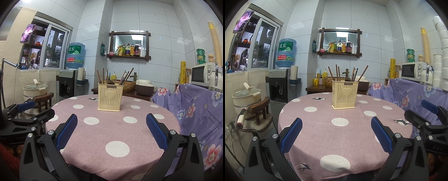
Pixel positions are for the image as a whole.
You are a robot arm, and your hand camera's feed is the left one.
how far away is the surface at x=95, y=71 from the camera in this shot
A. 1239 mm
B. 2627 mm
A.
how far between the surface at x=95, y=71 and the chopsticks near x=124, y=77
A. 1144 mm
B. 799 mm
B.
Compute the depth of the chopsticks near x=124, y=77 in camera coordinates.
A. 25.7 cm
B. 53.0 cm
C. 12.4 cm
B.
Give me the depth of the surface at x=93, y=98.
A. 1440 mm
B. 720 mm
B.
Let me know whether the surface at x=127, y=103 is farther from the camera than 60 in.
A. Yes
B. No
B.
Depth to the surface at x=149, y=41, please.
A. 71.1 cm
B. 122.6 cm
B.
